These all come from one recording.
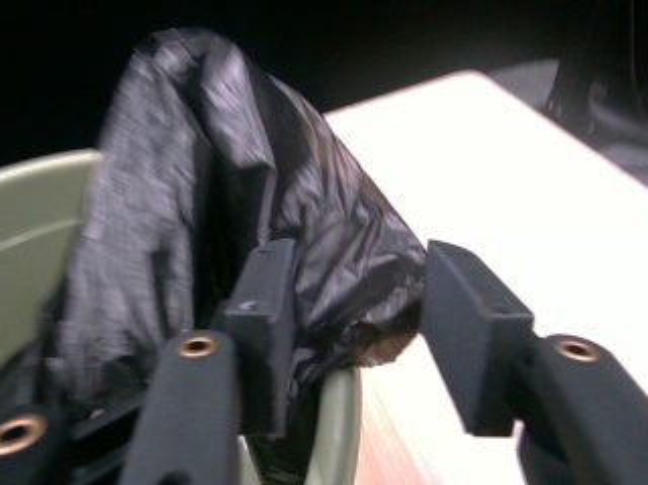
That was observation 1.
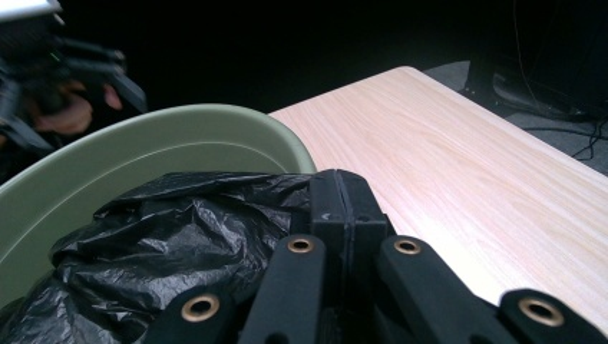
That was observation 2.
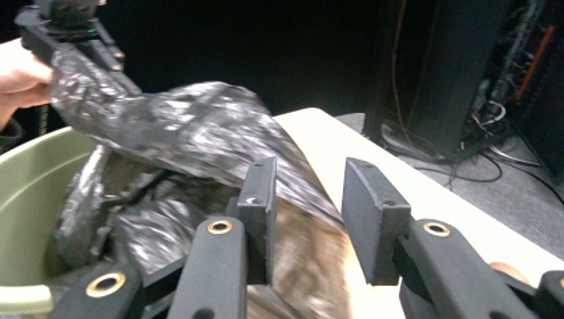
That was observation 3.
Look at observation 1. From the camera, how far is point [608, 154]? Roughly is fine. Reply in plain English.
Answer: The depth of point [608, 154] is 146 cm.
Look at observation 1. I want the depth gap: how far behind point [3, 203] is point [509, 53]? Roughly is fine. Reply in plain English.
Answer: Relative to the camera, point [509, 53] is deeper than point [3, 203] by 119 cm.
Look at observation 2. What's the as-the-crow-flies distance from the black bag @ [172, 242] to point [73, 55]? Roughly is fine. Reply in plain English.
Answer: A straight line from the black bag @ [172, 242] to point [73, 55] would be 29 cm long.
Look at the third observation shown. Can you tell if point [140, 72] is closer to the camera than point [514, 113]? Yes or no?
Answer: Yes
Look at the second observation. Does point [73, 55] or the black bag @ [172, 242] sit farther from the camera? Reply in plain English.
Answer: When point [73, 55] and the black bag @ [172, 242] are compared by camera distance, the farther is point [73, 55].
